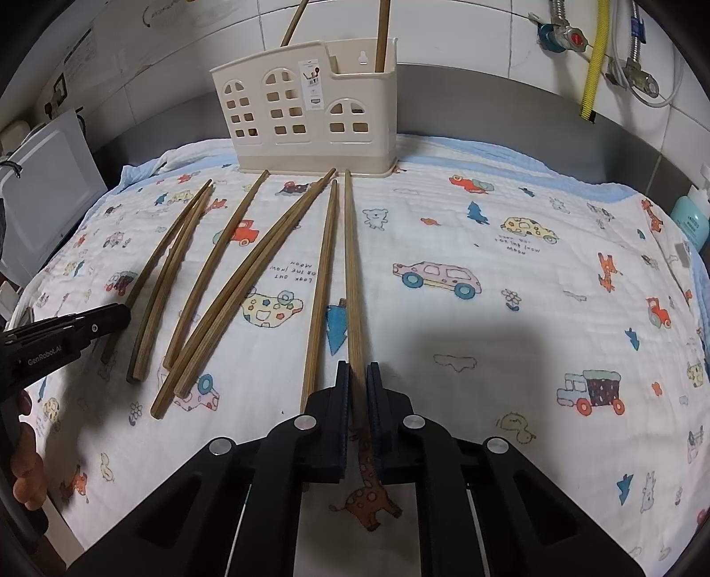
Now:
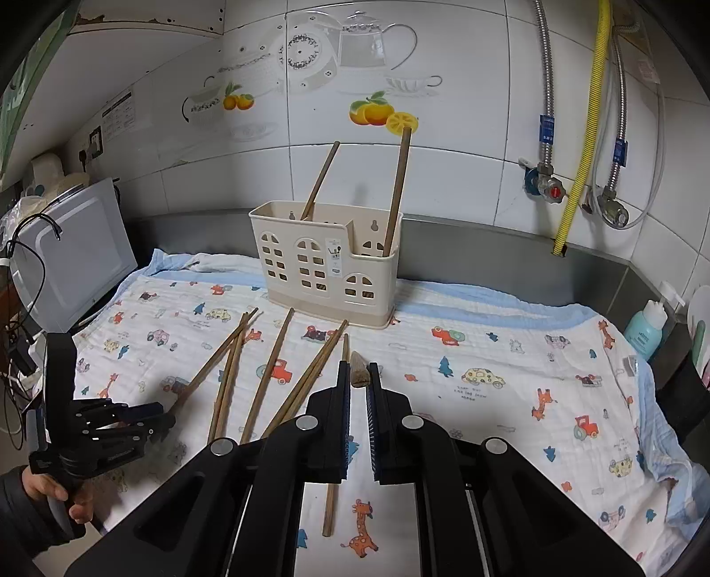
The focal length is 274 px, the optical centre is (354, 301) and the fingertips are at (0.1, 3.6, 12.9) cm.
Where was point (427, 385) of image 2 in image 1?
[455, 231]
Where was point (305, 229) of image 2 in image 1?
[274, 58]
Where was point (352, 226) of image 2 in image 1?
[335, 58]
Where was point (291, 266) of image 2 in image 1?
[261, 113]
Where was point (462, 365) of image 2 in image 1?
[498, 212]
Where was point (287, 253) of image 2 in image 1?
[255, 97]
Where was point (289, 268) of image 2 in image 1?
[259, 116]
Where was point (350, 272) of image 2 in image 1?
[334, 99]
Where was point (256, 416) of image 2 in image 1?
[204, 290]
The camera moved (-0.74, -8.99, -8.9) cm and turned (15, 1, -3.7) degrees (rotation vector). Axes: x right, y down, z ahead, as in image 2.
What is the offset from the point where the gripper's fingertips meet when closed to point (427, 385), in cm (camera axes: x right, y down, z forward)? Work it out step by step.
Match in image 1: (455, 231)
Lens distortion: too large to triangulate
Depth ≈ 28.6 cm
Right of the camera ≈ 8.1 cm
Down from the camera ≈ 9.3 cm
From the fingertips = (right, down, depth) - fingertips = (8.1, 9.3, 28.6) - (0.1, 3.6, 12.9) = (8.0, 5.7, 15.7) cm
Would the fingertips close on that exact spot? no
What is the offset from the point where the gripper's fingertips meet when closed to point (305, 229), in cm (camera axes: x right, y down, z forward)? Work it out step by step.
Match in image 1: (274, 58)
Lens distortion: too large to triangulate
Depth ≈ 30.4 cm
Right of the camera ≈ -5.6 cm
Down from the camera ≈ -8.3 cm
From the fingertips = (right, down, depth) - fingertips = (-5.6, -8.3, 30.4) - (0.1, 3.6, 12.9) = (-5.7, -11.9, 17.5) cm
Would the fingertips close on that exact spot? no
